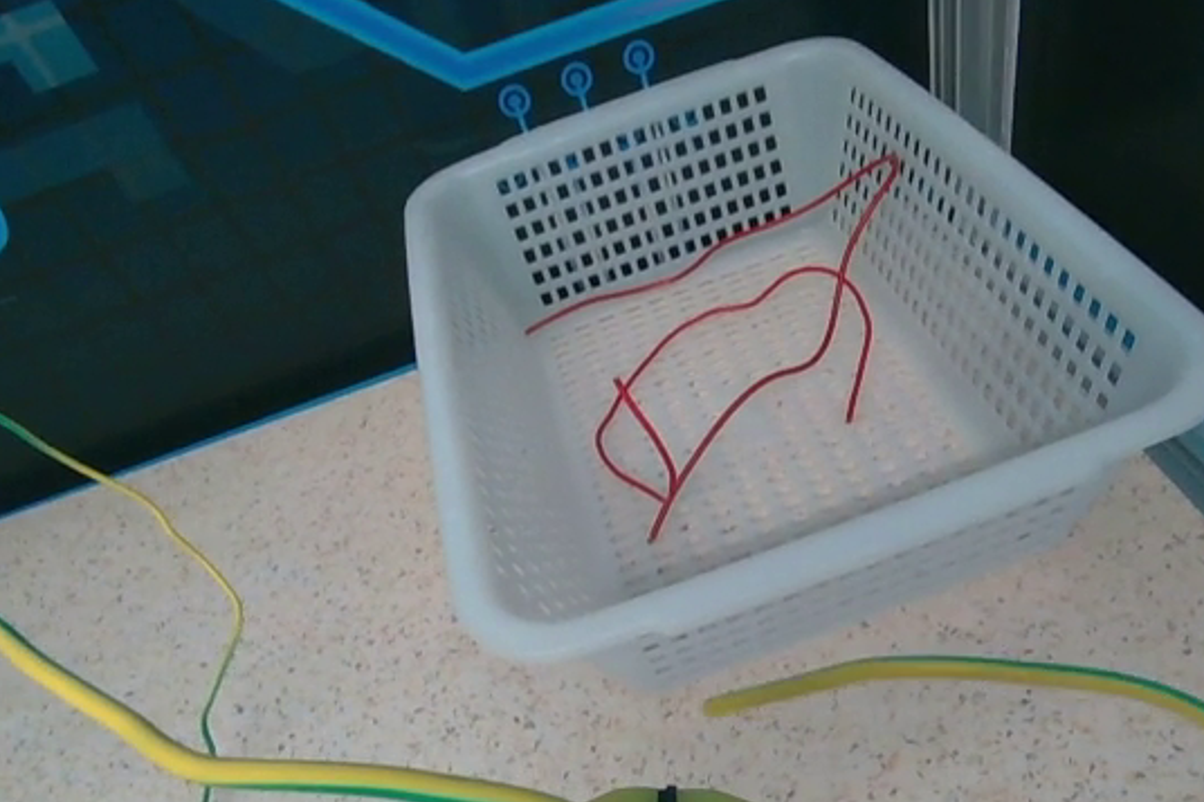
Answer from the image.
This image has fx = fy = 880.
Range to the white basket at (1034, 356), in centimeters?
~36.4cm
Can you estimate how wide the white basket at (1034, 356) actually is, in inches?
~10.3in
